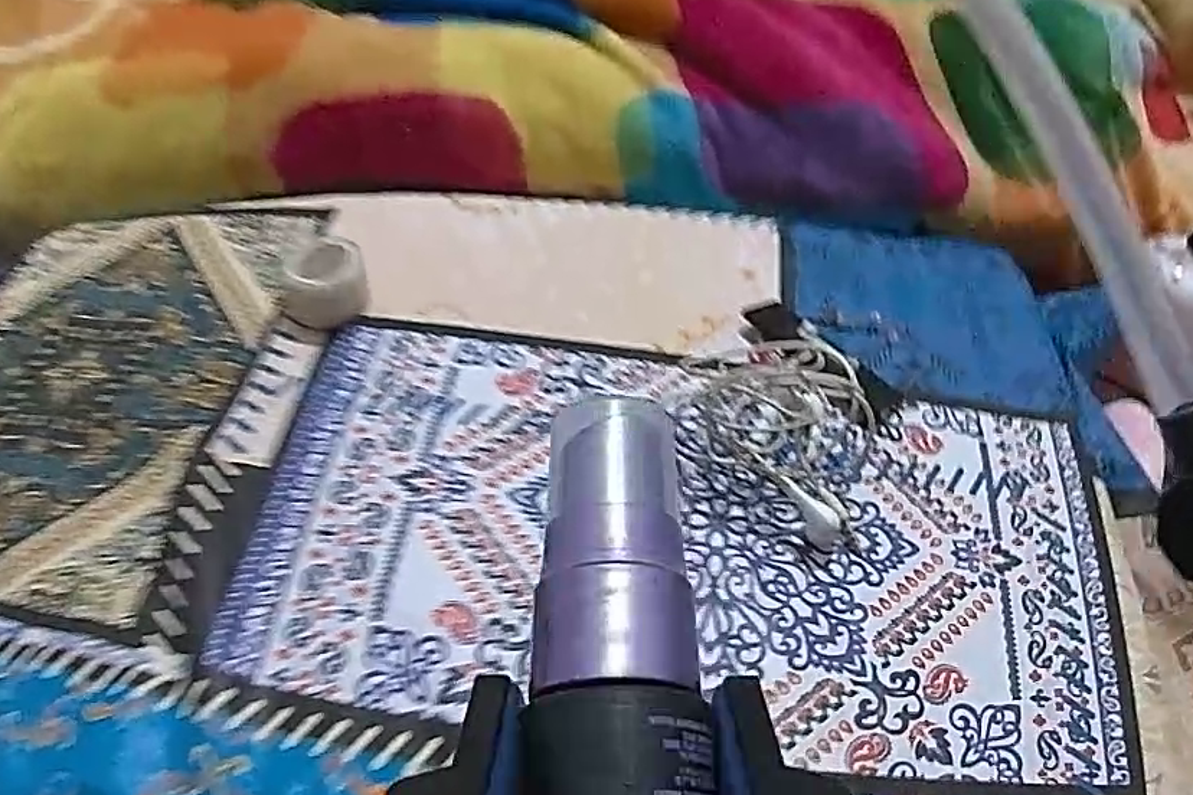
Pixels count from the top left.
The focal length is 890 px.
What's the grasp width for the purple cap at (615, 591), in cm? Return JSON.
=> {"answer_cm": 1.9}
Which is further into the scene, the colourful blanket at (199, 19) or the purple cap at (615, 591)? Return JSON.
=> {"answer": "colourful blanket"}
